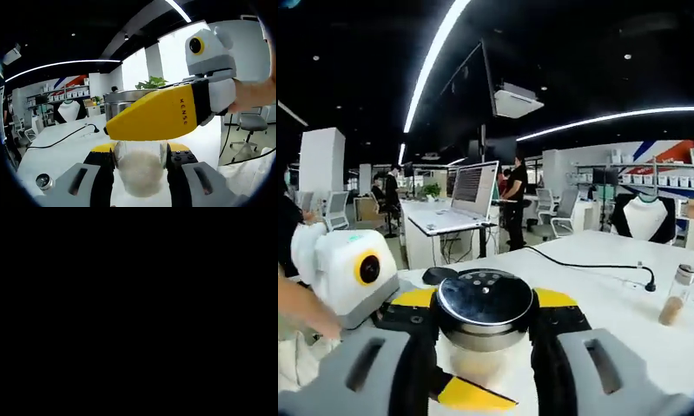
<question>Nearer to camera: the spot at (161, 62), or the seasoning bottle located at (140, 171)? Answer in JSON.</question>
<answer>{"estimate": "seasoning bottle located at (140, 171)"}</answer>
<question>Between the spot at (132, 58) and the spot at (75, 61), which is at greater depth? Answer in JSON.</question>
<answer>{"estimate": "spot at (132, 58)"}</answer>
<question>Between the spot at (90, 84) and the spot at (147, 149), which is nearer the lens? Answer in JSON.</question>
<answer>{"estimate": "spot at (147, 149)"}</answer>
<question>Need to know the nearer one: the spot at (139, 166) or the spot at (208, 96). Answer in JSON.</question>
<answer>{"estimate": "spot at (208, 96)"}</answer>
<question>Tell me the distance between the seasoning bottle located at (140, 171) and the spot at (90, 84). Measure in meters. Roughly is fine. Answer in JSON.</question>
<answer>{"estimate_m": 5.3}</answer>
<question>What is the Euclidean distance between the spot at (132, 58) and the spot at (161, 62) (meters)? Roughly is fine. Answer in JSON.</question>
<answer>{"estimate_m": 1.6}</answer>
